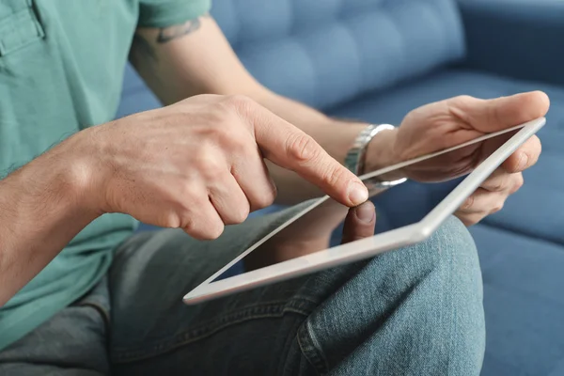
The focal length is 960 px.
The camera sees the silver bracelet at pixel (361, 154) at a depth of 0.825 meters.
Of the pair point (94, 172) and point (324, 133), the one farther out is point (324, 133).
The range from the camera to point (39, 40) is 0.767 meters.
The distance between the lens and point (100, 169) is 0.615 meters.
